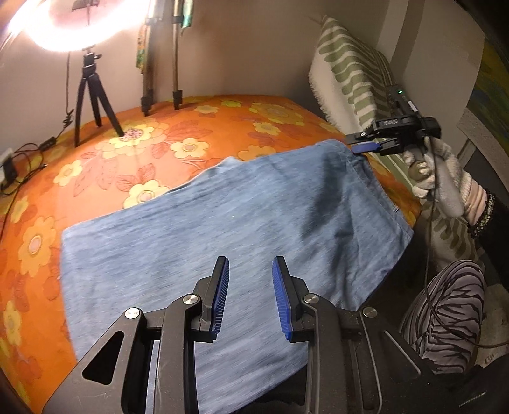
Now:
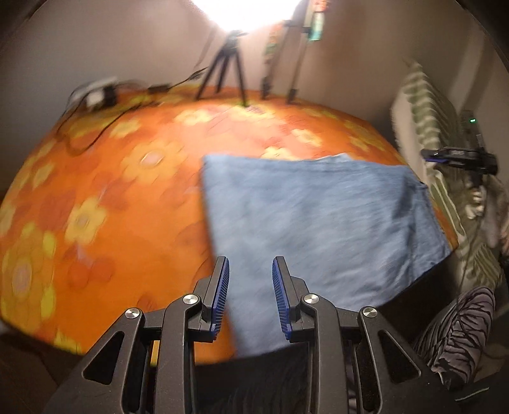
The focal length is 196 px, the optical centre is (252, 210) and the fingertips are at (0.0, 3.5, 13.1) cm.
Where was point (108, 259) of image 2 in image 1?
[33, 357]
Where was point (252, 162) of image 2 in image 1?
[102, 224]
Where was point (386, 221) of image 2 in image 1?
[291, 248]
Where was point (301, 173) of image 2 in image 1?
[161, 215]
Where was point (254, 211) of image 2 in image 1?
[101, 296]
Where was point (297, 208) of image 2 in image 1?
[151, 273]
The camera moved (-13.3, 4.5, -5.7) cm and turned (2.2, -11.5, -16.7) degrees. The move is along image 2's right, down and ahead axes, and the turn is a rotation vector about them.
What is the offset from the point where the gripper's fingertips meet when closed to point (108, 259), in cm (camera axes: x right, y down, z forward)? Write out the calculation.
Same point in image 1: (33, 357)
Lens distortion: too large to triangulate
Depth: about 16.1 cm
Right of the camera: about -15.2 cm
Down from the camera: about 5.2 cm
Offset = (right, down, depth) - fingertips = (-15.2, 5.2, 16.1) - (0.0, 3.5, 13.1) = (-15.2, 1.7, 3.0) cm
Between the fingers? no
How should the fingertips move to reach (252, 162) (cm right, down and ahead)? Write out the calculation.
Same point in image 1: (102, 224)
Lens distortion: too large to triangulate
Depth: about 26.7 cm
Right of the camera: about -0.1 cm
Down from the camera: about -6.7 cm
Offset = (right, down, depth) - fingertips = (-0.1, -6.7, 26.7) - (0.0, 3.5, 13.1) = (-0.1, -10.2, 13.6) cm
Between the fingers? no
